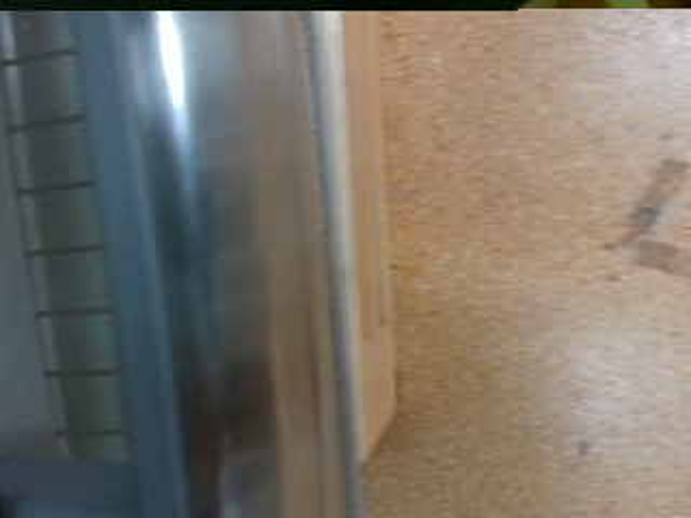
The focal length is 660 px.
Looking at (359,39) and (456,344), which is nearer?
(359,39)

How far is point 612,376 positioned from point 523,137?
0.109 metres

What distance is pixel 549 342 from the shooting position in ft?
0.951

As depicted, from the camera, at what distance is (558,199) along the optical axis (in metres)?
0.282

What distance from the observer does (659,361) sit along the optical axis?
0.279 meters

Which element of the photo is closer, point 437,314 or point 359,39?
point 359,39

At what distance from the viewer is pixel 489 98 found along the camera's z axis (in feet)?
0.932

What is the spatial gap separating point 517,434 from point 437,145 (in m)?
0.135

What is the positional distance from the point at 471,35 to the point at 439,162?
0.055 m

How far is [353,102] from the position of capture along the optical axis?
248 millimetres

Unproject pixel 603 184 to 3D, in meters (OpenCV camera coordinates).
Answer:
(0.103, -0.031, 0.276)

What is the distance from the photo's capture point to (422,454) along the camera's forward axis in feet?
1.024

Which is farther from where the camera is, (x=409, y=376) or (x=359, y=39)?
(x=409, y=376)

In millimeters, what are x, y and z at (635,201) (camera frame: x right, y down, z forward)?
(115, -23, 273)

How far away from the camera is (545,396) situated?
0.293 metres

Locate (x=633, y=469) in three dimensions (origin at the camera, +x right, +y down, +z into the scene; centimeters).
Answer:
(12.0, 9.1, 28.7)

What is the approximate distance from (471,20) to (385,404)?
0.170 meters

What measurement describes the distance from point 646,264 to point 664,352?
1.49 inches

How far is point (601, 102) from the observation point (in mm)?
272

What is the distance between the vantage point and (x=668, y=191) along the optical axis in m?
0.270

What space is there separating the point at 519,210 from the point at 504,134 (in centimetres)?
3.3
